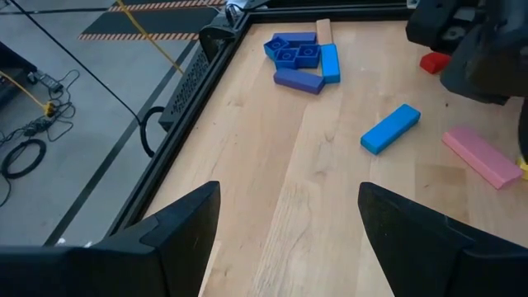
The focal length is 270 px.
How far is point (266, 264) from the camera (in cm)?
26.8
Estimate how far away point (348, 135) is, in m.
0.337
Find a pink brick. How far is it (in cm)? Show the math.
Position in the image: (497, 169)
Opposite edges: (472, 167), (490, 146)
Size in the image = sqrt((490 - 472)^2 + (167 - 146)^2) = 28 px
Physical size: about 2.9 cm
Distance = focal length * physical size / size in the image = 270 * 2.9 / 28 = 28.0 cm
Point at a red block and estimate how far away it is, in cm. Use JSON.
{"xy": [435, 60], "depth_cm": 36.2}
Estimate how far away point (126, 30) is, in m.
2.502
